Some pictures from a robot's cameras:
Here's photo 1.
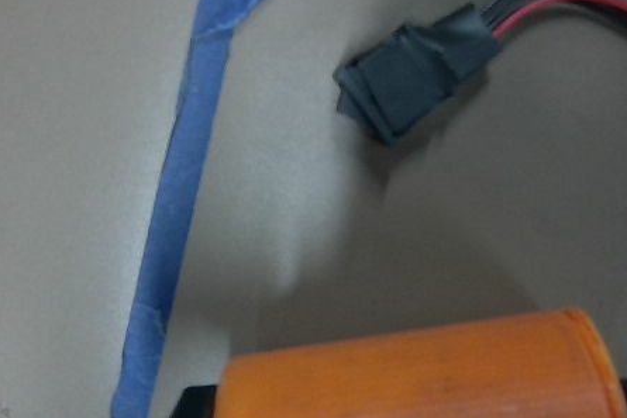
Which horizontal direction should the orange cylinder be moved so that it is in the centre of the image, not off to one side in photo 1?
left
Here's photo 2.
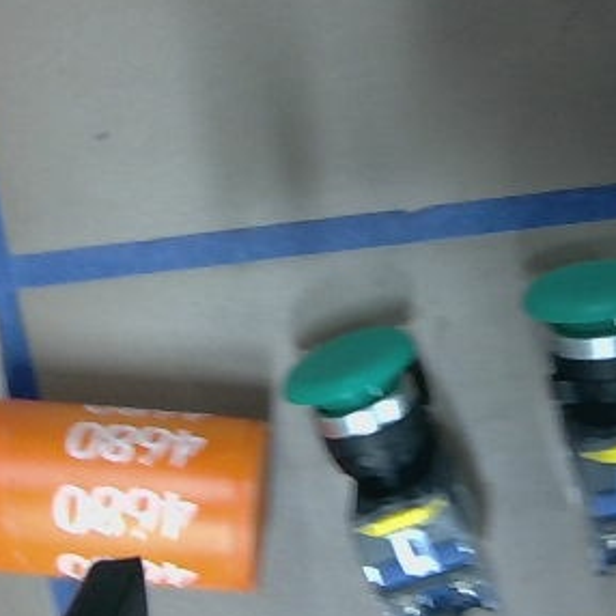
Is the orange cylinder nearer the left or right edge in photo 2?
left
